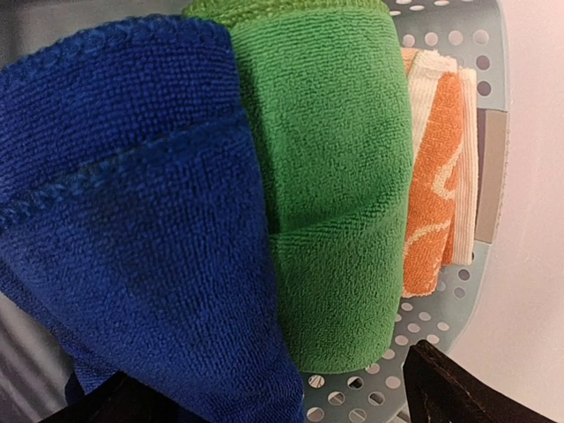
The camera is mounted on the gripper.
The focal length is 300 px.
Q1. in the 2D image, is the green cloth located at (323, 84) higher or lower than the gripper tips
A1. Higher.

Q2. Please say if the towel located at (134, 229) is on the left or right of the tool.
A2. Left.

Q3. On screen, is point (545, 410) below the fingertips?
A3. Yes.

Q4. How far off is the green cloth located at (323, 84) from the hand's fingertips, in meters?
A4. About 0.089 meters.

